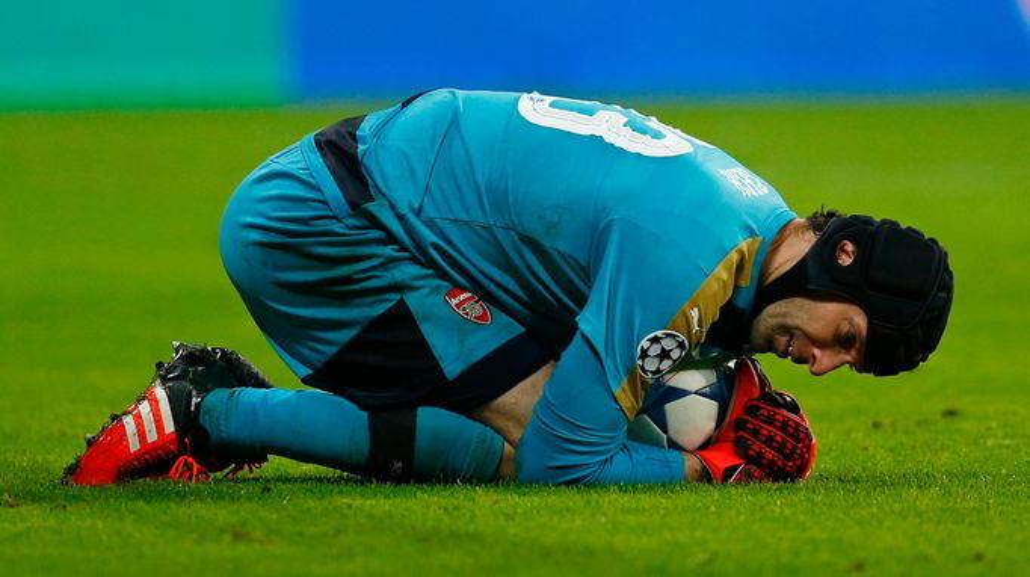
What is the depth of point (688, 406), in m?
11.648
